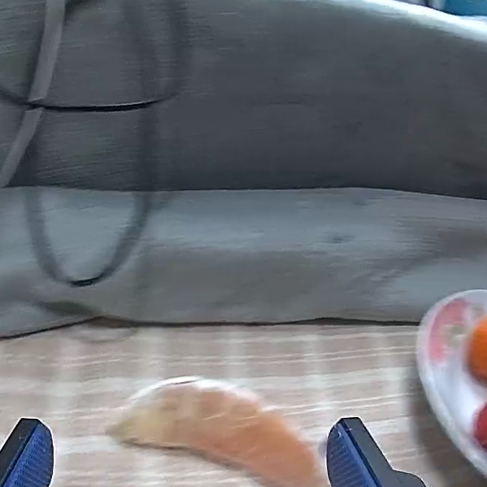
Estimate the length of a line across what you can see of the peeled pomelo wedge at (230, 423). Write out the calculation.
Actual size ~ 4.0 cm
Edges: (217, 464), (243, 389)
Size in the image = sqrt((243 - 217)**2 + (464 - 389)**2) = 79 px
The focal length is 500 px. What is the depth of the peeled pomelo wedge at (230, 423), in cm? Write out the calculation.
Distance from the camera = focal length * actual size / size in the image = 500 * 4.0 / 79 = 25.3 cm
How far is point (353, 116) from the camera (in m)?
0.29
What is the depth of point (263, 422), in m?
0.24
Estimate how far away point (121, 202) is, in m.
0.29
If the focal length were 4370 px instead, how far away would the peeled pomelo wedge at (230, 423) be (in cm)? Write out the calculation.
Distance from the camera = focal length * actual size / size in the image = 4370 * 4.0 / 79 = 221.3 cm
